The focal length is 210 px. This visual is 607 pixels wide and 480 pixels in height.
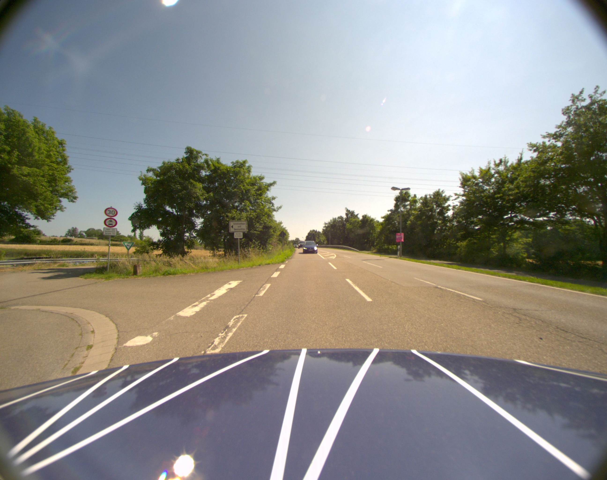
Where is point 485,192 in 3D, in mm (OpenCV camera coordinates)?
(14625, -4009, 17264)

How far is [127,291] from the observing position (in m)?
8.24

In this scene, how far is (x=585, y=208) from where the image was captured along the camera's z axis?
1118 cm

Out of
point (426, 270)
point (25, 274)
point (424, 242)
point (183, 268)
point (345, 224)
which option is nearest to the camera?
point (426, 270)

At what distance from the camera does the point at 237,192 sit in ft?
58.7

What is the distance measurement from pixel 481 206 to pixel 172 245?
2509 centimetres

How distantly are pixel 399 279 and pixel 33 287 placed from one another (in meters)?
16.5

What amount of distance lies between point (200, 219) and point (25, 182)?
10454mm

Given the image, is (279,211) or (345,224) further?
(345,224)

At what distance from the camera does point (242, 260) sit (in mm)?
14405

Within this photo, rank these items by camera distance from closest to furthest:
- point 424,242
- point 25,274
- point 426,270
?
1. point 426,270
2. point 25,274
3. point 424,242

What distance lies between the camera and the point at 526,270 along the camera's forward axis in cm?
1280

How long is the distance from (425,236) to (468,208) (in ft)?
21.6

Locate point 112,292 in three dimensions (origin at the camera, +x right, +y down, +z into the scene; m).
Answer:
(-7.38, 1.93, 8.17)

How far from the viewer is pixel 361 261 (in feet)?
50.6

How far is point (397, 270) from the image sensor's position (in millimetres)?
11012

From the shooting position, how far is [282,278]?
366 inches

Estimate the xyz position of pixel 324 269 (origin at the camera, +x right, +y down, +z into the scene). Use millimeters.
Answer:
(1075, 1478, 11792)

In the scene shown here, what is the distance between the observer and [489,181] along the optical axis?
1762 cm

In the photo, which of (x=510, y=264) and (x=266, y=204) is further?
(x=266, y=204)

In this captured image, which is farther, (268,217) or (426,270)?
(268,217)

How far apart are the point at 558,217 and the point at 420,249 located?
12.5 meters

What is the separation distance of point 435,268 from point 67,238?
92.5m
